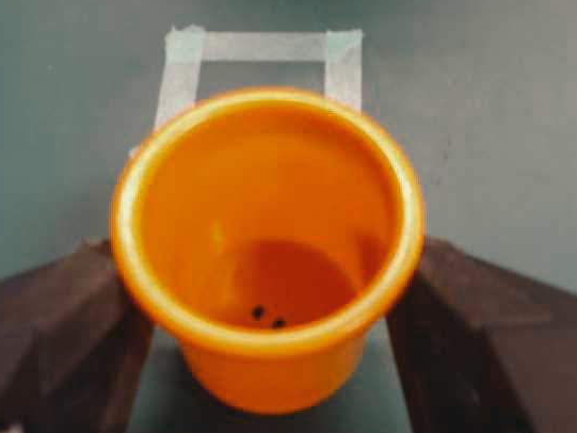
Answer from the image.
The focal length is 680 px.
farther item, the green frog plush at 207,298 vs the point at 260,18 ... no green frog plush visible
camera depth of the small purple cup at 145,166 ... no small purple cup visible
the point at 550,347 observed depth ... 3 in
cup position in the image ... 268,230
